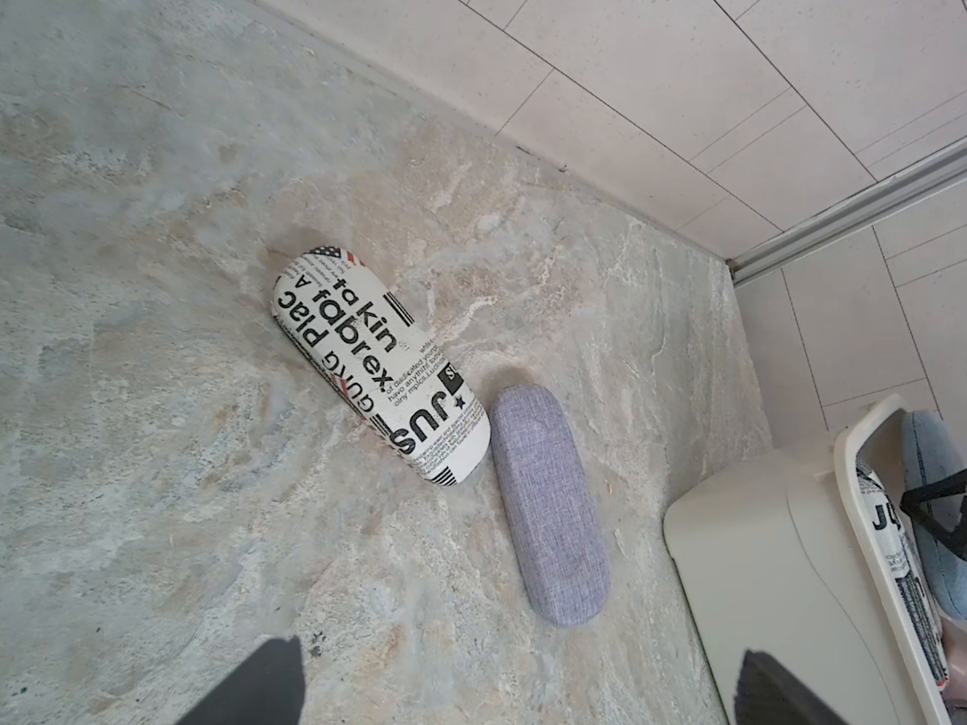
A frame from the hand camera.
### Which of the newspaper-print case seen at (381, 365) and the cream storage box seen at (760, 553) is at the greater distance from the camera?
the cream storage box

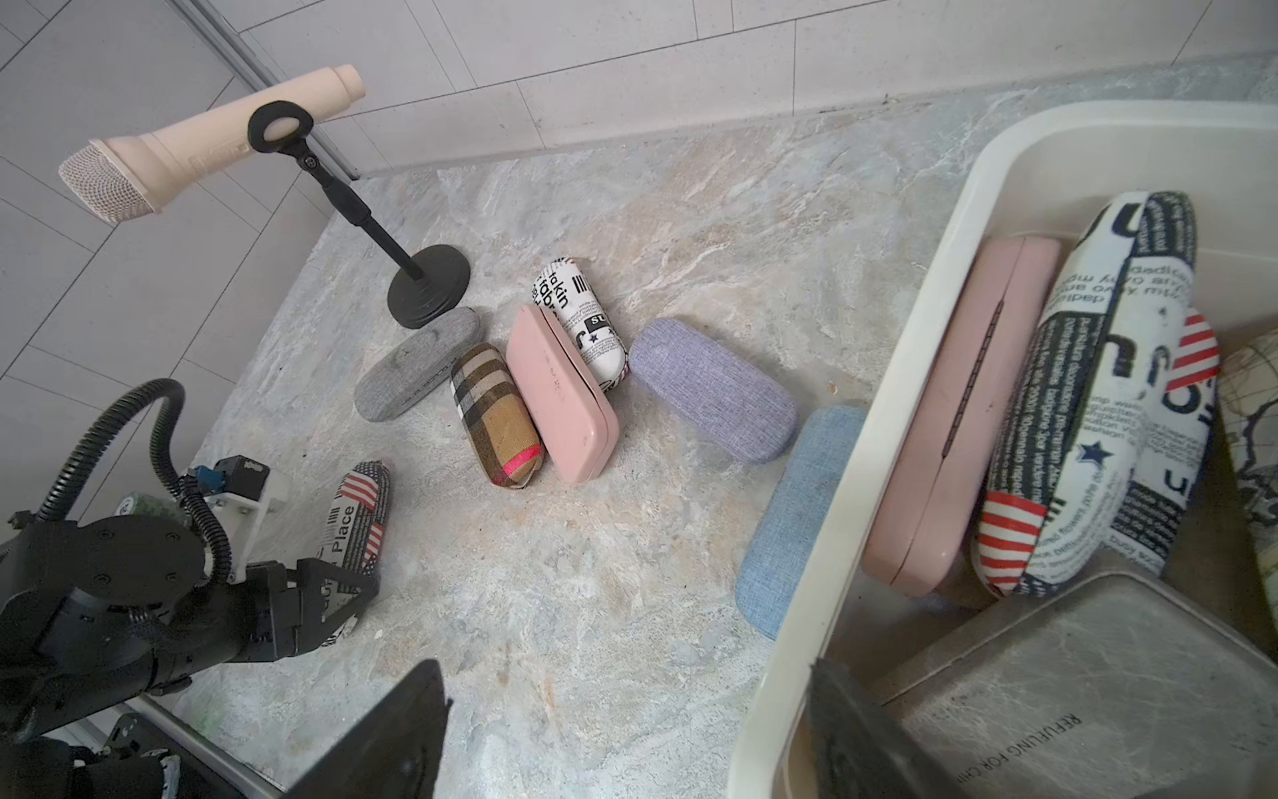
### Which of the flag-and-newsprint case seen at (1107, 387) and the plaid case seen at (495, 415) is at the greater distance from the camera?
the plaid case

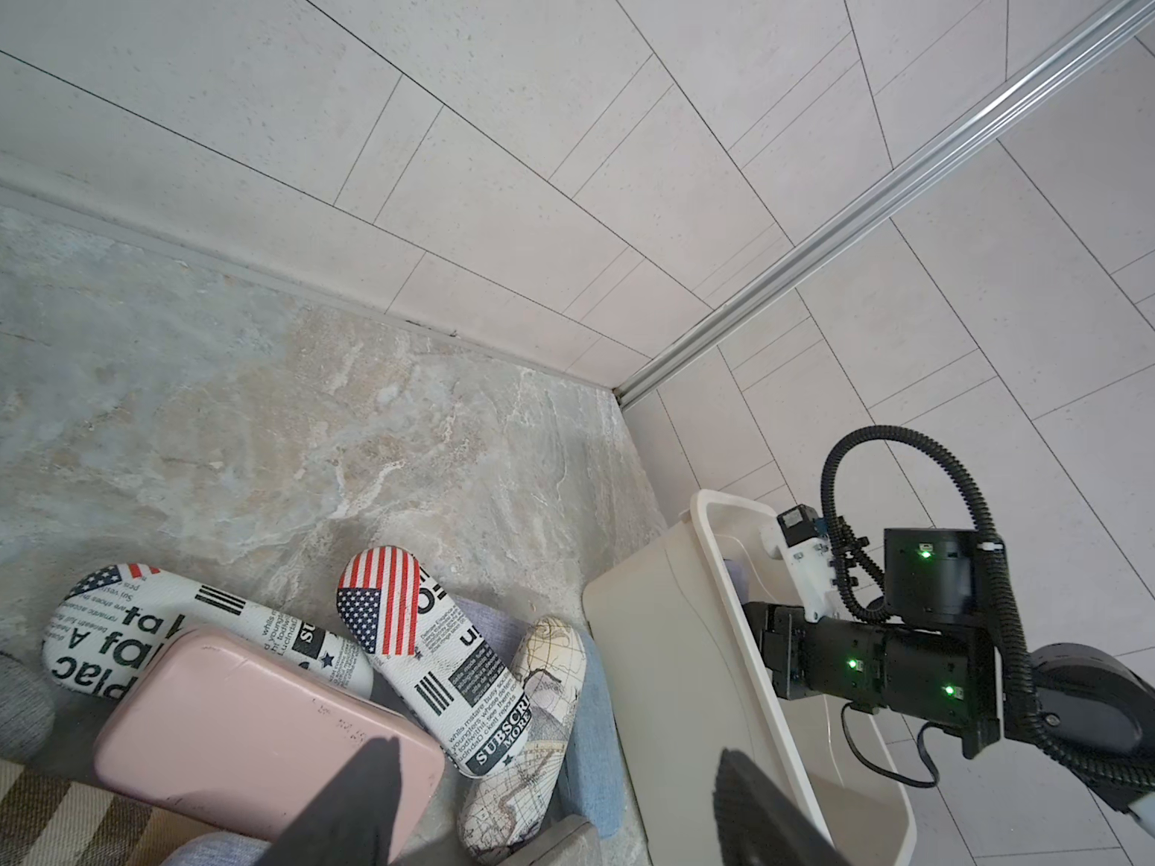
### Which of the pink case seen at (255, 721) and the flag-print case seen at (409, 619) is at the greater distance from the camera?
the flag-print case

